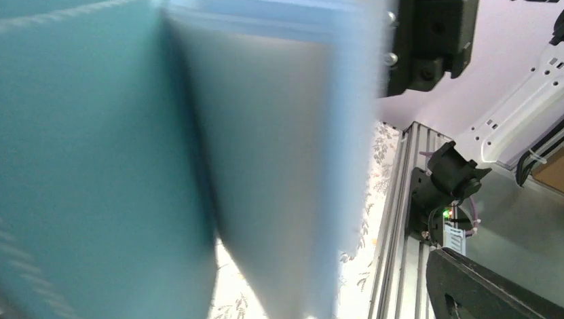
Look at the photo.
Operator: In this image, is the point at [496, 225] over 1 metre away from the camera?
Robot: no
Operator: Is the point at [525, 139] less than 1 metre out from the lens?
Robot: yes
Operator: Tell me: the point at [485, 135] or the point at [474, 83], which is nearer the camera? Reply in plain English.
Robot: In the comparison between the point at [485, 135] and the point at [474, 83], the closer to the camera is the point at [485, 135].
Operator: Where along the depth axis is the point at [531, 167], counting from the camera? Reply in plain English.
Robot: The camera is separated from the point at [531, 167] by 0.742 metres.
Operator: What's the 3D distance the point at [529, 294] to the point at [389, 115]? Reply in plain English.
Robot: The estimated distance from the point at [389, 115] to the point at [529, 294] is 0.843 metres.
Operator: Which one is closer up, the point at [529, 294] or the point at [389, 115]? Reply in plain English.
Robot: Comparing how far the point at [529, 294] and the point at [389, 115] are from the camera, the nearer is the point at [529, 294].
